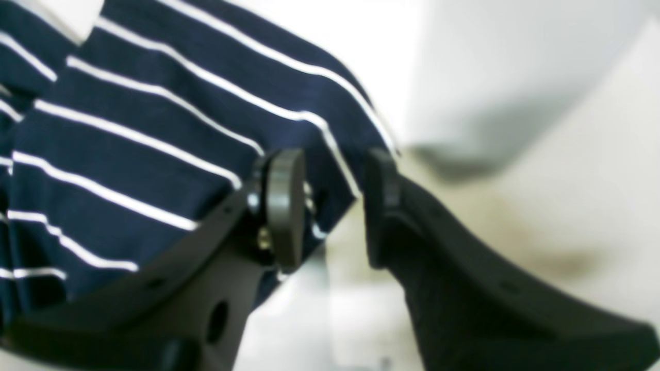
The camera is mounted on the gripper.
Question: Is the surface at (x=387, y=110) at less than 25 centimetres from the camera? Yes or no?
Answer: Yes

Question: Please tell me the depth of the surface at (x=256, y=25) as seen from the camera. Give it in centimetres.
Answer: 15.7 centimetres

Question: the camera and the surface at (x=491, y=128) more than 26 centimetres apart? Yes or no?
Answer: No

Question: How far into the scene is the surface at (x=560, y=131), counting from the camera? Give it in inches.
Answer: 6.3 inches

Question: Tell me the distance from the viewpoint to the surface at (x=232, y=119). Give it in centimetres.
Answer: 15.1 centimetres

